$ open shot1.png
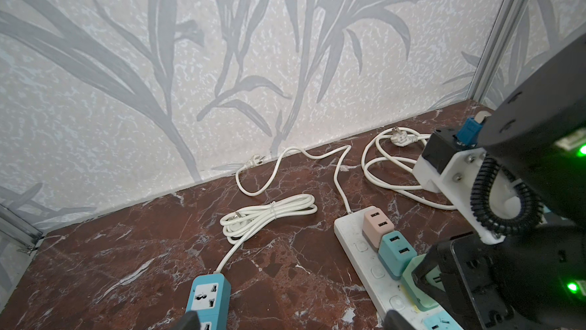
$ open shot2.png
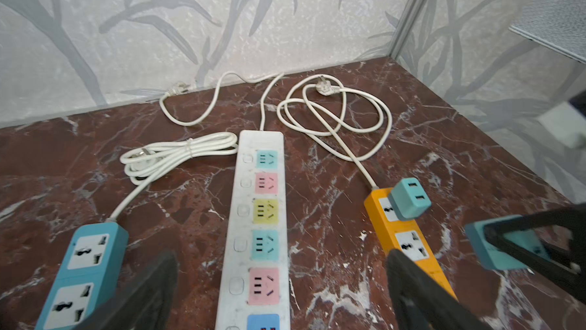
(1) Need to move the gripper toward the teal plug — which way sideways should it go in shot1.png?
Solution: Right.
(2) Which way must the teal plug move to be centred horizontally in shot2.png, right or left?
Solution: Left.
